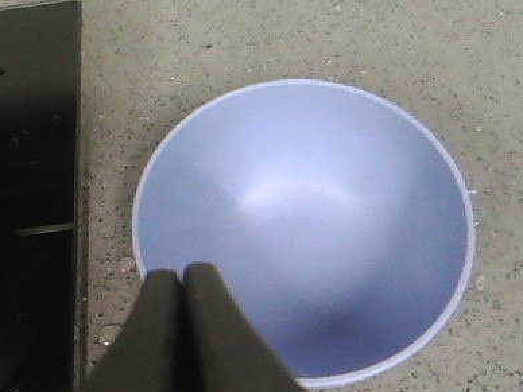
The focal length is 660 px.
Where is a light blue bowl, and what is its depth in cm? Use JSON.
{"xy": [325, 204], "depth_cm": 36.8}
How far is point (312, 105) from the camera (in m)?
0.344
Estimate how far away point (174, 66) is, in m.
0.451
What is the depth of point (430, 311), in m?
0.274
